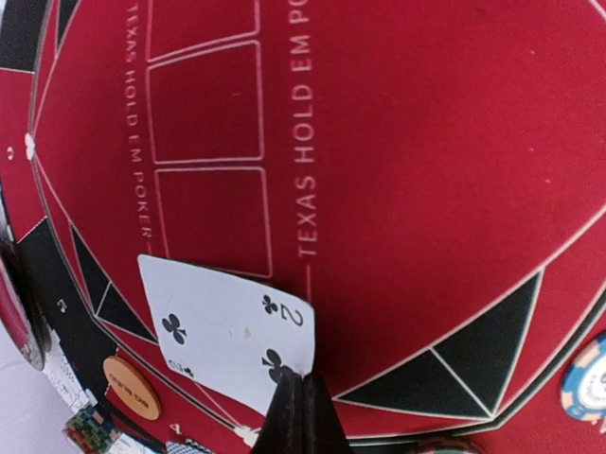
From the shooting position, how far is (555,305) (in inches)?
2.72

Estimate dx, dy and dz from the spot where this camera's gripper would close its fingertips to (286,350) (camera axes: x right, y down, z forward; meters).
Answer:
(-0.005, -0.009, 0.010)

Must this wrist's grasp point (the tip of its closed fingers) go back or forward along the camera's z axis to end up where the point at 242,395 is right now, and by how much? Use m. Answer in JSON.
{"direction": "forward", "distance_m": 0.029}

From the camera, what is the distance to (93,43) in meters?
0.105

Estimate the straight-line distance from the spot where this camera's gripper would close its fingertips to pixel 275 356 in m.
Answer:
0.017

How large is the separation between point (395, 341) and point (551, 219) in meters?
0.057

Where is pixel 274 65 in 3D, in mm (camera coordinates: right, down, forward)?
(-7, -43, 81)

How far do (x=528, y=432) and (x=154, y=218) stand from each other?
0.163m

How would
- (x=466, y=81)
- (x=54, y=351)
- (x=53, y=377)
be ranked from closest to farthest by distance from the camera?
(x=466, y=81)
(x=54, y=351)
(x=53, y=377)

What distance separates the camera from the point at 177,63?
0.092 m

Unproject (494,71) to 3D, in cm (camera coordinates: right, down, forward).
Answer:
(4.6, -3.6, 6.2)

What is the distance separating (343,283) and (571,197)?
6.8 centimetres

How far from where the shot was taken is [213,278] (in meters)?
0.109

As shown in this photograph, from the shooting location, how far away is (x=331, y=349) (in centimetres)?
10.0

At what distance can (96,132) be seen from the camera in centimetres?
11.6

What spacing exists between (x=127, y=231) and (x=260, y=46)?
91 mm

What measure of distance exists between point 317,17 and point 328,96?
2.2cm

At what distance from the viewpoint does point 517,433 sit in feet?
0.269

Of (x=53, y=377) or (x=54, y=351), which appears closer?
(x=54, y=351)

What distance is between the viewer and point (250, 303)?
4.12 inches

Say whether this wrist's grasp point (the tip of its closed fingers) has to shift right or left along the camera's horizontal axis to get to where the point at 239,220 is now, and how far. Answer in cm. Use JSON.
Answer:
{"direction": "left", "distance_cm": 1.9}

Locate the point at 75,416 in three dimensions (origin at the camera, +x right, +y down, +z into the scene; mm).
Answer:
(-179, 154, 181)

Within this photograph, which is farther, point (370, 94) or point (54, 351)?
point (54, 351)

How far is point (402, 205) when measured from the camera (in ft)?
0.261

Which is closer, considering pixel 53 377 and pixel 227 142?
pixel 227 142

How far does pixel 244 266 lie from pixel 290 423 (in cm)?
5.2

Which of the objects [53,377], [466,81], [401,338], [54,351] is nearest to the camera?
[466,81]
